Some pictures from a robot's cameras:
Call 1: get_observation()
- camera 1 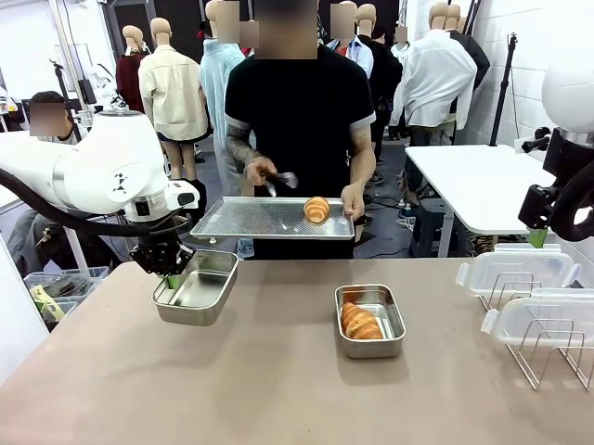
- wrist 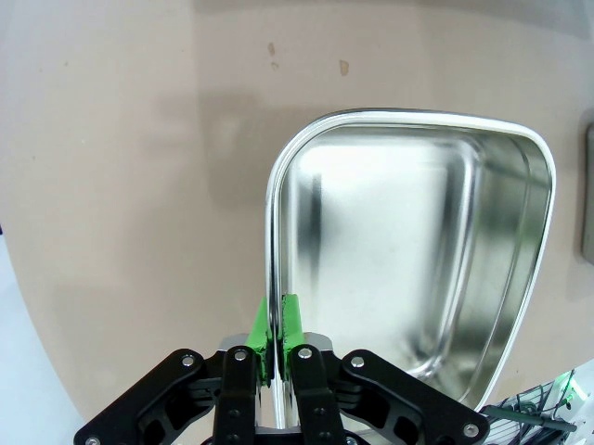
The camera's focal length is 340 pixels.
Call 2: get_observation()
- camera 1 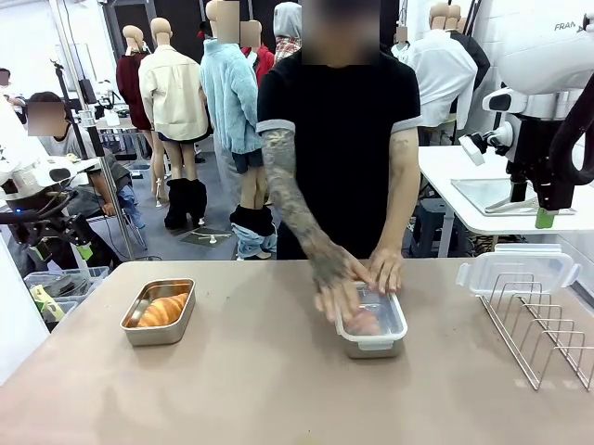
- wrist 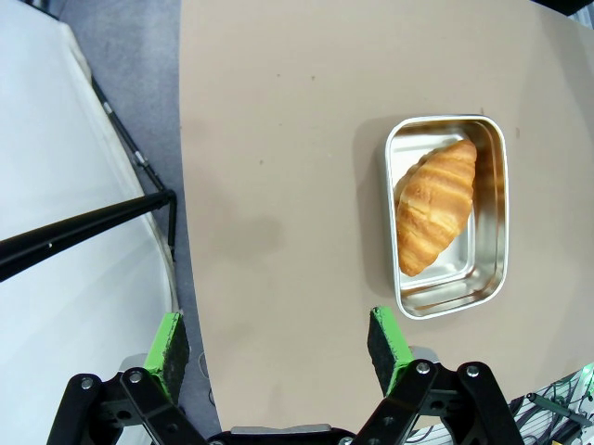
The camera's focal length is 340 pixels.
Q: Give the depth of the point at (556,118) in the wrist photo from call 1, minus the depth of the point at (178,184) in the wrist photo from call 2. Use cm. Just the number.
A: -85.2
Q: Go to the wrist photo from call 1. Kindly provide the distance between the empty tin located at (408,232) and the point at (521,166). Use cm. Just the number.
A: 9.9
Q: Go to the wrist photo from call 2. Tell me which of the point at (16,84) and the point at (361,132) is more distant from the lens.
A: point at (16,84)
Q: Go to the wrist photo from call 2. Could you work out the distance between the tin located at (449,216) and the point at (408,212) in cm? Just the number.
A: 3.9
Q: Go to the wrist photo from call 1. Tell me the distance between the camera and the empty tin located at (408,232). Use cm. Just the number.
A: 24.8
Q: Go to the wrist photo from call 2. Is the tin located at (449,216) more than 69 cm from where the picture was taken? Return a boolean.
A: False
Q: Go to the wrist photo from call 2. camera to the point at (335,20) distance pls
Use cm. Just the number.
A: 29.5
